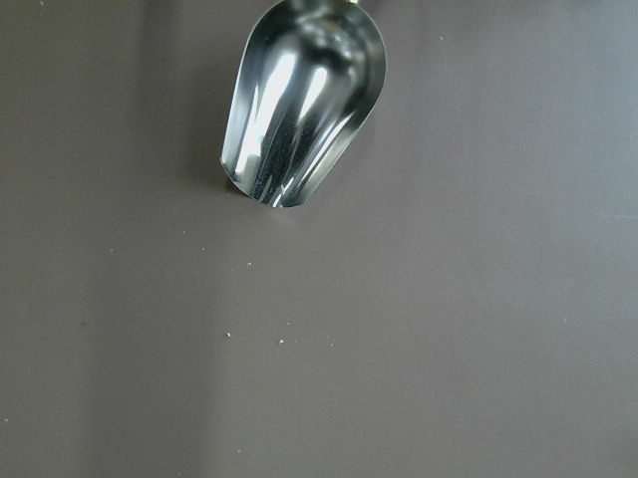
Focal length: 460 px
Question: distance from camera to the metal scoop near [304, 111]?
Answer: 323 mm

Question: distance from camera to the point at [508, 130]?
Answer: 359 mm

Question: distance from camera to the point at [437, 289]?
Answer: 355 mm

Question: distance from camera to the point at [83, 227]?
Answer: 340 mm

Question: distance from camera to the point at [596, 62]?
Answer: 364 mm

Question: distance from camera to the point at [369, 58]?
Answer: 314 mm

